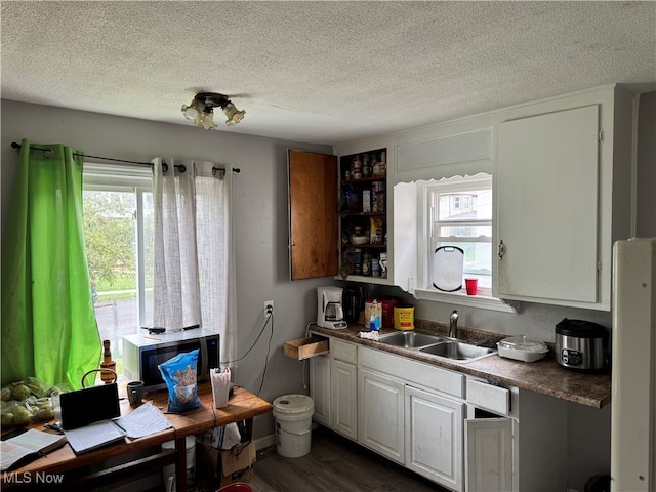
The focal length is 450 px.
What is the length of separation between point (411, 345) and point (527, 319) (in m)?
0.85

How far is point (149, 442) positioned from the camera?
6.72ft

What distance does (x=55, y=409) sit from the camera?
2195mm

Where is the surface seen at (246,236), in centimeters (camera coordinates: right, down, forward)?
(-61, -7, 335)

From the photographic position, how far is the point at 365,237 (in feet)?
12.3

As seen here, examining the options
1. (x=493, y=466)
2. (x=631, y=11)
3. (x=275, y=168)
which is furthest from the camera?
(x=275, y=168)

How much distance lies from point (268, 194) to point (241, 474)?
6.32ft

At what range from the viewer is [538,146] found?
2.47 m

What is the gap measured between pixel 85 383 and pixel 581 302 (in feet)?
9.02

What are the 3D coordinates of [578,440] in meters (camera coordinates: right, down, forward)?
(1.48, 1.14, 2.64)

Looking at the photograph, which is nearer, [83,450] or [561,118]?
[83,450]

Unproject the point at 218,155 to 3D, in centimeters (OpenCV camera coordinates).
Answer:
(-78, -65, 321)

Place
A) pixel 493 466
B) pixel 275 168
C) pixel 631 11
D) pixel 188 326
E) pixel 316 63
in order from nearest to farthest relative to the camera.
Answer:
pixel 631 11, pixel 316 63, pixel 493 466, pixel 188 326, pixel 275 168

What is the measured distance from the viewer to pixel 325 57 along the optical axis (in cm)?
181

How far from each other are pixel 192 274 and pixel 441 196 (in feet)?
6.25

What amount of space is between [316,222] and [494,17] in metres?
2.35

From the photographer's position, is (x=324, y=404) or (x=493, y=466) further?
(x=324, y=404)

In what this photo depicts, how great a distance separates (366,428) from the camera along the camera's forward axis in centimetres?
320

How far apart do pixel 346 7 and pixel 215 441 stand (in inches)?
93.3

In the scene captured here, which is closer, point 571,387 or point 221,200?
point 571,387

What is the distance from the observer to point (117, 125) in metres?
2.76

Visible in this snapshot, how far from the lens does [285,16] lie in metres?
1.45

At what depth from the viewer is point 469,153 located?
2863mm
